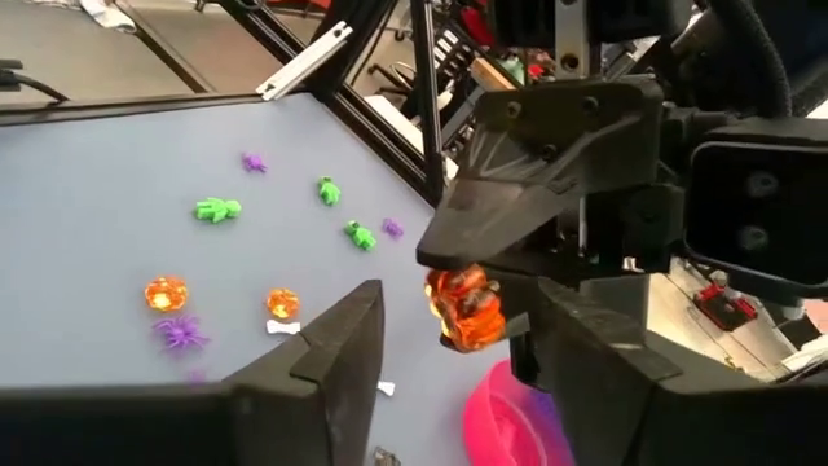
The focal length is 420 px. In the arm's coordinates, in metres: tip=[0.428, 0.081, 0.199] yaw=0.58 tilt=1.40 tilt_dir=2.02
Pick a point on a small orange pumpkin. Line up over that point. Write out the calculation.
Small orange pumpkin: pixel (462, 308)
Going straight down, the gripper lands at: (452, 304)
Gap right in the picture: about -0.004 m
Gap up in the picture: about -0.009 m
Picture right, in the arm's axes = (cos(yaw), sin(yaw)) = (cos(0.58), sin(0.58)) = (0.836, 0.548)
Picture up, in the arm's axes = (-sin(yaw), cos(yaw)) = (-0.548, 0.836)
Move = gap right * picture right + gap up * picture up = -0.004 * (0.836, 0.548) + (-0.009) * (-0.548, 0.836) = (0.002, -0.010) m
New position = tip + move = (0.428, 0.081) + (0.002, -0.010) = (0.430, 0.071) m
Length of the move = sqrt(0.002^2 + (-0.010)^2) = 0.010 m
Already lined up (within 0.02 m)? 0.010 < 0.02, so yes
